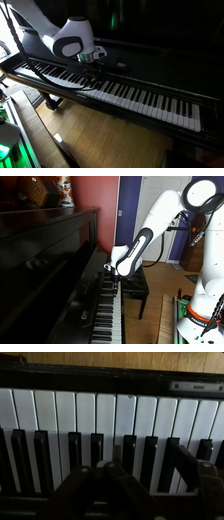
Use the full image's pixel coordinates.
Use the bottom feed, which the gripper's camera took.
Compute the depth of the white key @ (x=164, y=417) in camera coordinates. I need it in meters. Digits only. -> 0.20
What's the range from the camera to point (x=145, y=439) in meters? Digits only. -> 0.21
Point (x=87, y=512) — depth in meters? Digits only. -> 0.23
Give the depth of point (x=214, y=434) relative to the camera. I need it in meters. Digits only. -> 0.21
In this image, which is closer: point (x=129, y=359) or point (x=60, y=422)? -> point (x=60, y=422)
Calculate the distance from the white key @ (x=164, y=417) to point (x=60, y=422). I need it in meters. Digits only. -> 0.13
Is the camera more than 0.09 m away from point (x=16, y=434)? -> Yes
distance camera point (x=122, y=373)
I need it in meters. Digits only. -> 0.21
